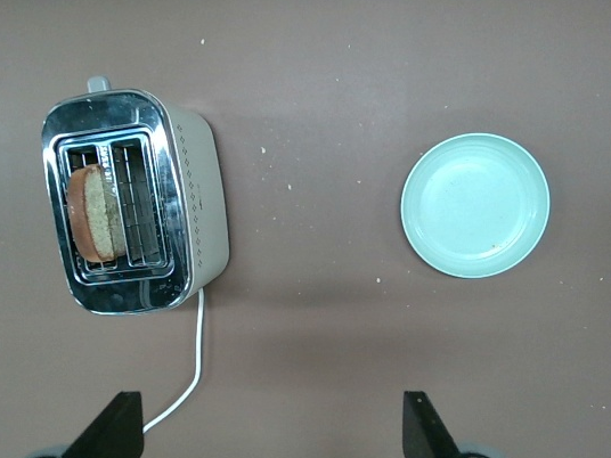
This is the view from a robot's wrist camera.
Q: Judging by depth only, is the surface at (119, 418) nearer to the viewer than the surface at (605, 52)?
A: Yes
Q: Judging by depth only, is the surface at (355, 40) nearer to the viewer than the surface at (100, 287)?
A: No
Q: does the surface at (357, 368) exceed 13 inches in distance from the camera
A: Yes
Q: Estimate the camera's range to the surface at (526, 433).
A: The camera is 25.8 inches from the surface at (526, 433).
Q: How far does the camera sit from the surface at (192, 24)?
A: Close to 24.8 inches.
